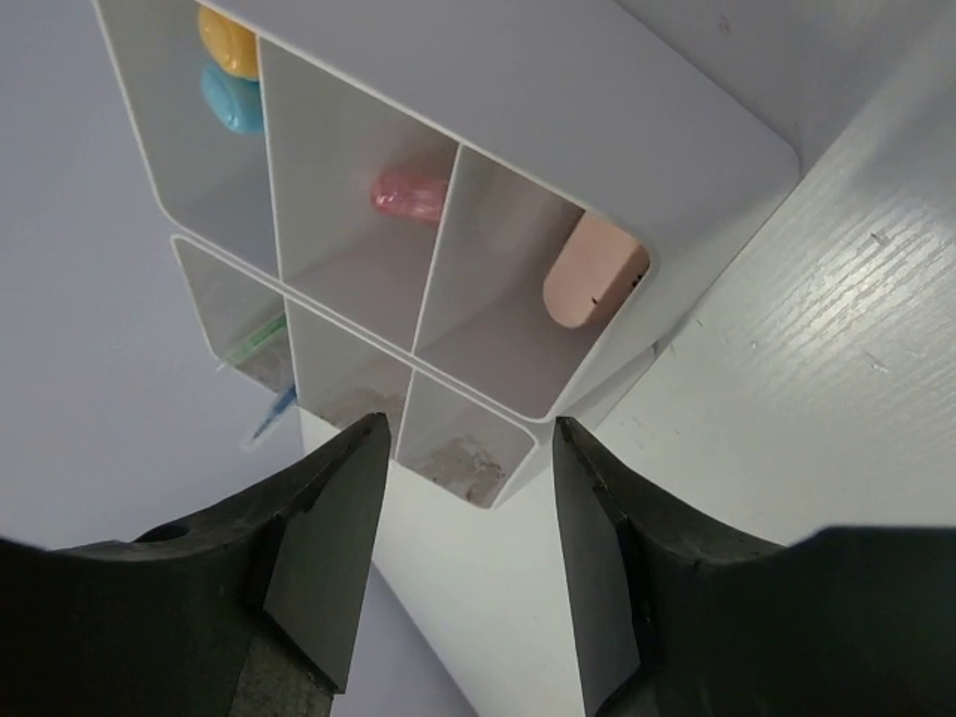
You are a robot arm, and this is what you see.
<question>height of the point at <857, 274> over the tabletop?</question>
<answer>Around 0.000 m.</answer>
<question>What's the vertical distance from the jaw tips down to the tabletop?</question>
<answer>Around 0.110 m.</answer>
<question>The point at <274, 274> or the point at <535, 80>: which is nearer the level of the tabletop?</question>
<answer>The point at <535, 80>.</answer>
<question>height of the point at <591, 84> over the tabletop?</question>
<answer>Around 0.043 m.</answer>
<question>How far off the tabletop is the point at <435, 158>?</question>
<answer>Around 0.052 m.</answer>
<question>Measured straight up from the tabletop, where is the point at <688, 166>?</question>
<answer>Around 0.040 m.</answer>
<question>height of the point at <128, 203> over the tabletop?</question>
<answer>Around 0.115 m.</answer>
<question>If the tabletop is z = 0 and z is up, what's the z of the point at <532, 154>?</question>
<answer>Around 0.079 m.</answer>
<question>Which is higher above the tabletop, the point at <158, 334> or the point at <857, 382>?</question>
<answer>The point at <158, 334>.</answer>
